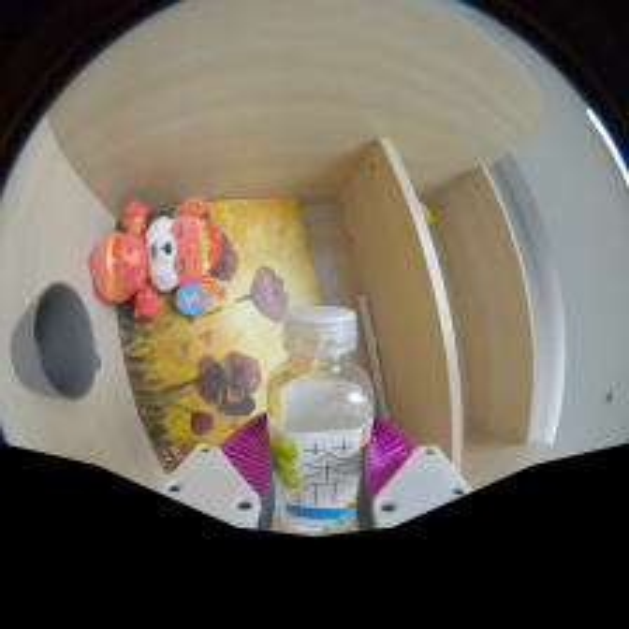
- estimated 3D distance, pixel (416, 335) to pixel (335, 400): 33 centimeters
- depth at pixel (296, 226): 50 centimeters
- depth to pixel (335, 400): 10 centimeters
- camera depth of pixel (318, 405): 10 centimeters
